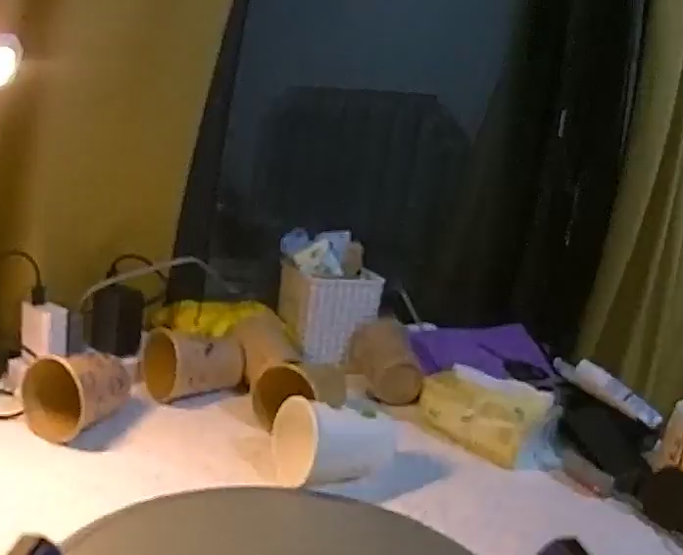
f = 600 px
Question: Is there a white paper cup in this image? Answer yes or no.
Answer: Yes.

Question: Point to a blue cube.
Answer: I don't see the blue cube anywhere in the frame.

